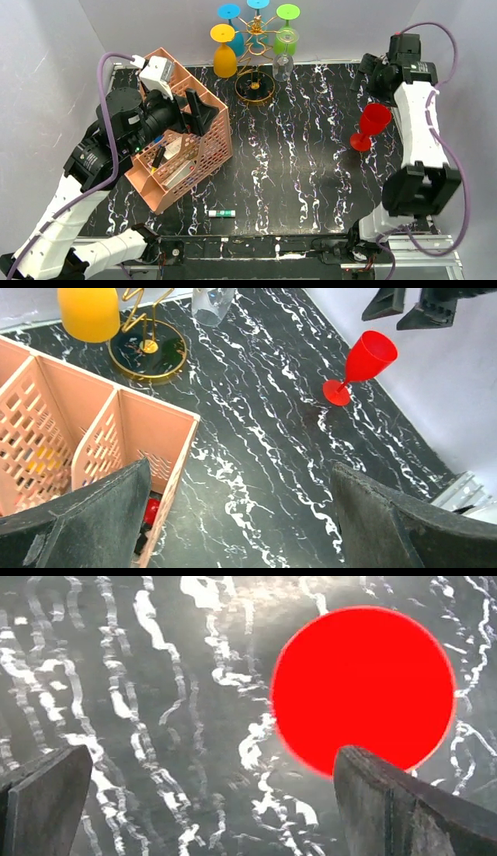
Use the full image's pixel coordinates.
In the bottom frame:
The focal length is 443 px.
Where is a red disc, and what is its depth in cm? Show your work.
Pixel: (362, 687)
Edges: (269, 696), (455, 683)
Span in pixels = √((455 - 269)² + (696 - 683)²) = 186 px
True span ≈ 8.4 cm
Depth = focal length · true span / span in pixels = 443 · 8.4 / 186 = 20.0 cm
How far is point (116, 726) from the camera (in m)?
0.412
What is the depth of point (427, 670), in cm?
19.7
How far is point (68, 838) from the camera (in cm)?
13.3
